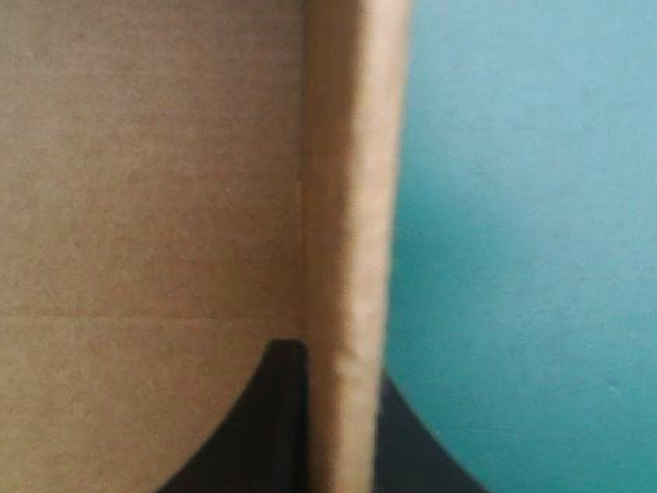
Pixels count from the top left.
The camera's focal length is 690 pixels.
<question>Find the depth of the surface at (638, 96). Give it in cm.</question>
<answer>17.2</answer>
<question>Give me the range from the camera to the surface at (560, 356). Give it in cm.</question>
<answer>18.6</answer>
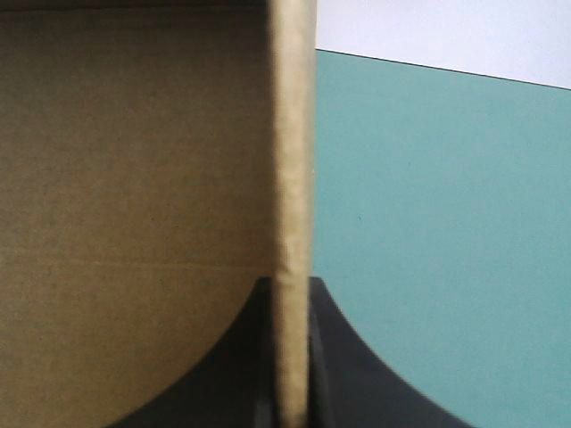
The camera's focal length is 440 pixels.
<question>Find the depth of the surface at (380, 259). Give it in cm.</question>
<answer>44.7</answer>
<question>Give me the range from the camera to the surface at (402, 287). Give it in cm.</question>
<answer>43.6</answer>
